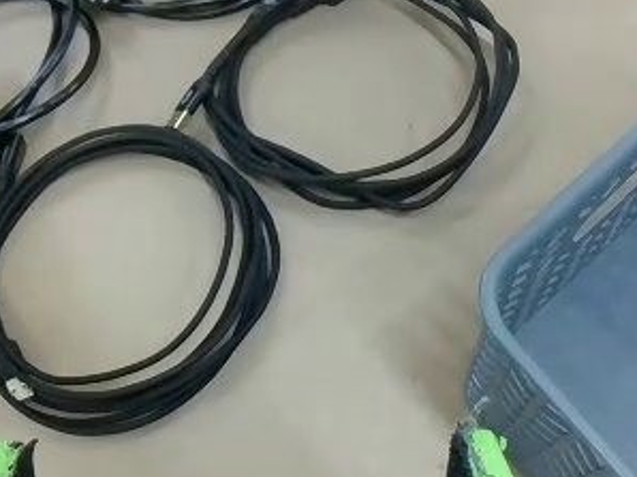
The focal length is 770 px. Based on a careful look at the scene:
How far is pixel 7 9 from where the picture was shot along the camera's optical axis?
1.588 feet

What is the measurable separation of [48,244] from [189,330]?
10.0 cm

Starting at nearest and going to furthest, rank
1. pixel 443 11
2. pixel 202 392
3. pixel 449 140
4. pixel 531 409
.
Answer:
pixel 531 409 → pixel 202 392 → pixel 449 140 → pixel 443 11

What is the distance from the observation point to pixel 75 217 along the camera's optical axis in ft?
1.363

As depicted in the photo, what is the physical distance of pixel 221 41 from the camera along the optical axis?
462 millimetres

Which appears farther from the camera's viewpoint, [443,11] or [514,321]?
[443,11]

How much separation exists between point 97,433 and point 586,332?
0.812ft

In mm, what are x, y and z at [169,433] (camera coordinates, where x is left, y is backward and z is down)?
(72, -364, 95)

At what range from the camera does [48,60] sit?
0.450 metres

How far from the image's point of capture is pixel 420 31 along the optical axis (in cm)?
46.0

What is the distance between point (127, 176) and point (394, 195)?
0.489ft

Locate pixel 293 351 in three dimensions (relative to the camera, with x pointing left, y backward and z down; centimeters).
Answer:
(1.2, -38.0, 5.6)

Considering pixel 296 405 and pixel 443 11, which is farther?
pixel 443 11

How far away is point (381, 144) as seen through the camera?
42.7 cm

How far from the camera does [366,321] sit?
38.5 cm

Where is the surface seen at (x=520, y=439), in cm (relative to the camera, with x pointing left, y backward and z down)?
(-8.7, -31.4, 8.5)

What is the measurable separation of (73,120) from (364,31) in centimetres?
18.4

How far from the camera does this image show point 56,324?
1.278 feet

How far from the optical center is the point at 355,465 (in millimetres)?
356

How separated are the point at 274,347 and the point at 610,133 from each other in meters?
0.228

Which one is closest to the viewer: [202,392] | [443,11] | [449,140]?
[202,392]

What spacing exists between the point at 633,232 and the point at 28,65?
377mm

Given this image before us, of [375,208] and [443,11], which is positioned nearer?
[375,208]
